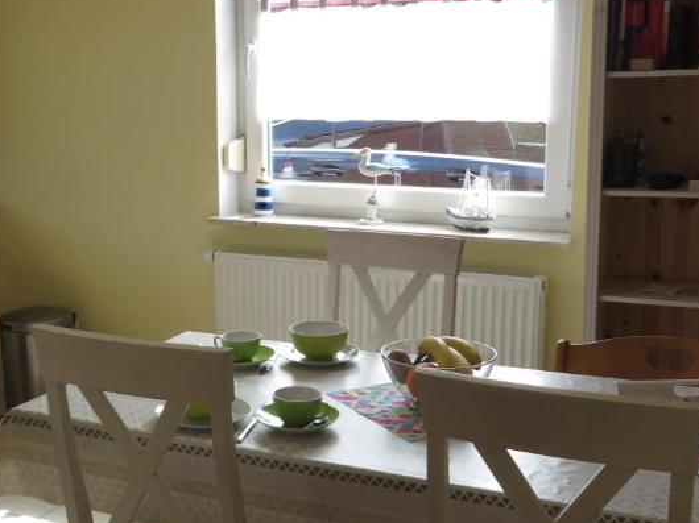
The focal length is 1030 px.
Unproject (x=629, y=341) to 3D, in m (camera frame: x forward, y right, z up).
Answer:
(2.29, 0.60, -0.18)

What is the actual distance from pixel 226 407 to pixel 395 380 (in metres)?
0.59

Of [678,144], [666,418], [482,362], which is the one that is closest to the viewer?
[666,418]

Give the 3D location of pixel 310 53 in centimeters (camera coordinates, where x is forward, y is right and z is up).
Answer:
(378, -15, 76)

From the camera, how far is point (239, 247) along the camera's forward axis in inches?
152

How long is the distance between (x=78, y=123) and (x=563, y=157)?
1.88 metres

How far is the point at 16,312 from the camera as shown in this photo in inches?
161

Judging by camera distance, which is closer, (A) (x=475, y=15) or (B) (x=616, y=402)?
(B) (x=616, y=402)

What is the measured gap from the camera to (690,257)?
3160 millimetres

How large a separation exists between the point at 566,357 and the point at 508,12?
61.2 inches

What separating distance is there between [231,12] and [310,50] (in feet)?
1.12

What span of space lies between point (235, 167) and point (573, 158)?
122cm

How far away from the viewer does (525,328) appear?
3.42 meters

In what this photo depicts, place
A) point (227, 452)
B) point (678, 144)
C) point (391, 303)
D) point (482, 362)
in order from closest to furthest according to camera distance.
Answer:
point (227, 452) → point (482, 362) → point (678, 144) → point (391, 303)

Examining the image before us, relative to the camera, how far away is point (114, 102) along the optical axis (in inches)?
156

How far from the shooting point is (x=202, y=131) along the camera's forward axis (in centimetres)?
384

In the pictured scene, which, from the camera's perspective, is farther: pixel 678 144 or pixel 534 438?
pixel 678 144

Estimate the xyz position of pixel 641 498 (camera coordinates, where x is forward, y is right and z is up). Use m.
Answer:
(1.59, 0.44, -0.36)

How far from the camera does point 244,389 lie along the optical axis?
2118 mm

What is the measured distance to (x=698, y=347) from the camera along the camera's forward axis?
2259mm

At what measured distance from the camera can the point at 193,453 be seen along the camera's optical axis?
5.97ft

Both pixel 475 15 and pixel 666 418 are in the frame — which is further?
pixel 475 15

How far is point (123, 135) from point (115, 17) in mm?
444
